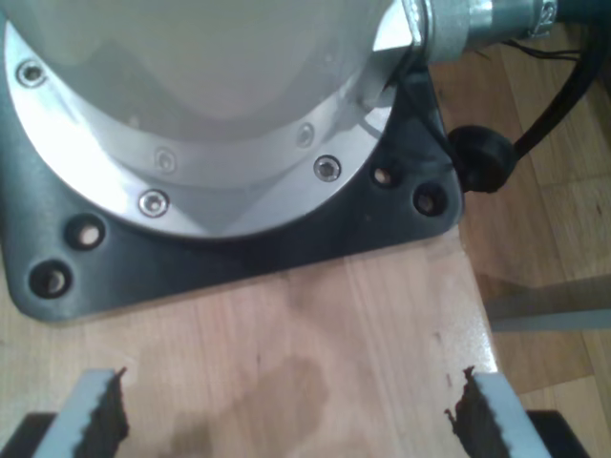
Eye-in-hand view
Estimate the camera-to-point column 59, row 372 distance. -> About 17.6 cm.
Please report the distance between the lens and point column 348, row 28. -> About 11.6 cm.
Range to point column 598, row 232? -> About 109.9 cm.
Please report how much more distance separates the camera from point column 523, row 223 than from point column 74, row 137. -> About 91.1 cm.
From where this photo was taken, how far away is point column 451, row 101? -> About 112.4 cm.
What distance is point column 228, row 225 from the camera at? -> About 17.5 cm.
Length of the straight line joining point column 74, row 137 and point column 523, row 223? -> About 102.5 cm.
